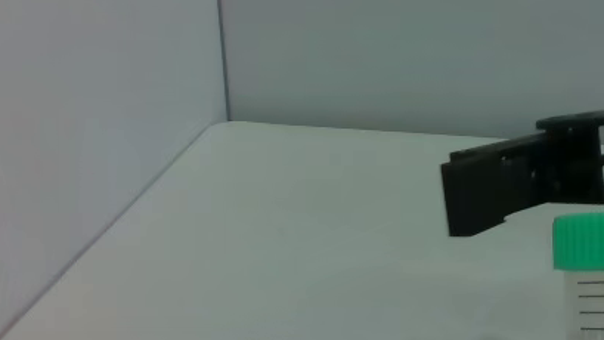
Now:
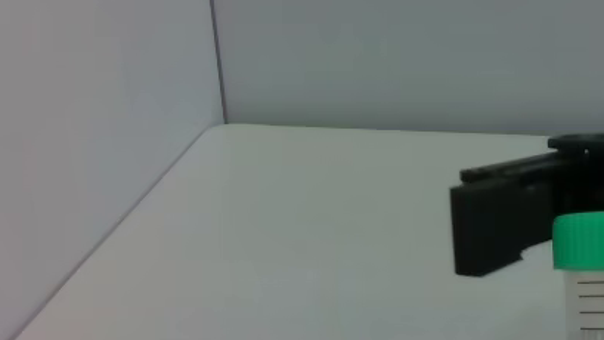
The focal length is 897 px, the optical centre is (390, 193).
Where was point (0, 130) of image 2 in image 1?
[8, 116]
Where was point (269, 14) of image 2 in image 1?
[269, 13]
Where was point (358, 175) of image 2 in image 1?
[354, 167]
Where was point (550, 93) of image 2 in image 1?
[541, 89]
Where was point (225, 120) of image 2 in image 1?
[228, 118]
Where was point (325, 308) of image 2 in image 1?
[320, 289]
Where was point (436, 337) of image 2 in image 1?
[426, 315]
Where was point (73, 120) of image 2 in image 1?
[78, 110]
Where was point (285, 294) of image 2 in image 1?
[282, 277]
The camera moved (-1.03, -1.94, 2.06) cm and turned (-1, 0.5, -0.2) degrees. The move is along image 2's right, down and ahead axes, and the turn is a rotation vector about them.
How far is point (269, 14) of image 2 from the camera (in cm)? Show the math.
Match in image 1: (269, 13)
Lens distortion: small
With the camera's turn undone = (269, 13) rotated by (1, -0.5, 0.2) degrees = (261, -4)
Disparity in y = -4 - 14 = -18 px
Pixels from centre = -4 - 193 = -197 px
Depth = (focal length × move down - pixels from centre × move ahead) / disparity = (897 × (-1.94) - (-197) × 2.06) / (-18) = (-1740.18 - (-405.82)) / (-18) = -1334.36 / (-18) = 74.1 cm
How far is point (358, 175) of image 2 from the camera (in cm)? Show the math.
Match in image 1: (354, 167)
Lens distortion: small
With the camera's turn undone = (354, 167) rotated by (1, -0.5, 0.2) degrees = (346, 151)
Disparity in y = 151 - 175 = -24 px
Pixels from centre = 151 - 193 = -42 px
Depth = (focal length × move down - pixels from centre × move ahead) / disparity = (897 × (-1.94) - (-42) × 2.06) / (-24) = (-1740.18 - (-86.52)) / (-24) = -1653.66 / (-24) = 68.9 cm
